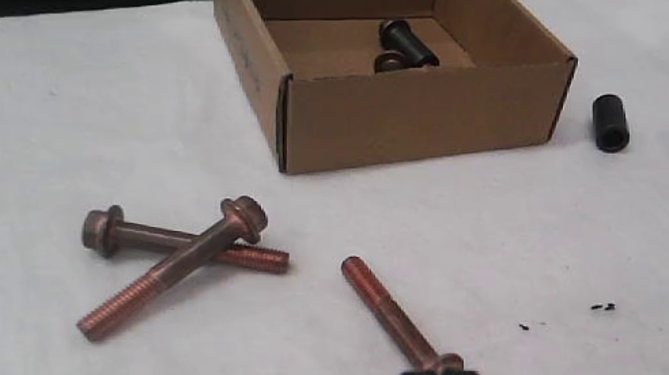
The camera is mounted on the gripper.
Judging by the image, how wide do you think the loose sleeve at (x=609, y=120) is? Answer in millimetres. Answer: 18 millimetres.
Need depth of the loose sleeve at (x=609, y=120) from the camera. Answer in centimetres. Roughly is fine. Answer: 36 centimetres.
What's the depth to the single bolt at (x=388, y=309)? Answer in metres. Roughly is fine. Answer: 0.25 metres.
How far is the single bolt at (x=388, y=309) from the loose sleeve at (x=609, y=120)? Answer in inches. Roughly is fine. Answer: 7 inches.
